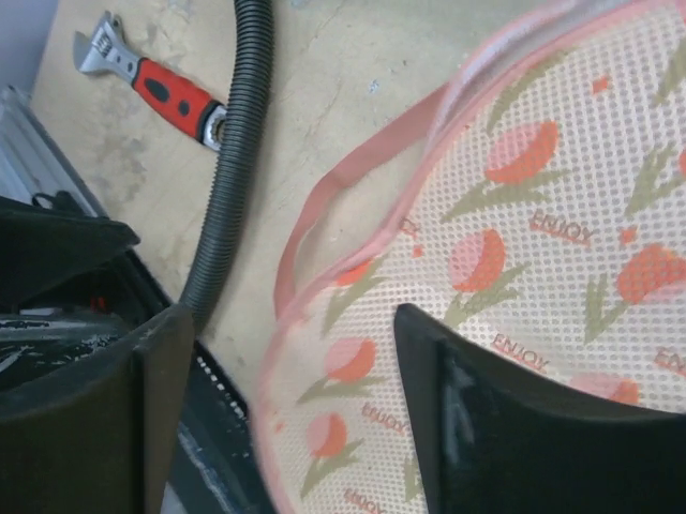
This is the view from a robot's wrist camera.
If the robot picked up the bag at (x=558, y=236), it would carry it to the red-handled wrench at (x=187, y=106) by moving it to the left in the frame.
To place the bag at (x=558, y=236) at the black ribbed hose at (x=250, y=90), the robot would have to move it horizontally to the left in the image.
depth from camera, the bag at (x=558, y=236) vs the red-handled wrench at (x=187, y=106): closer
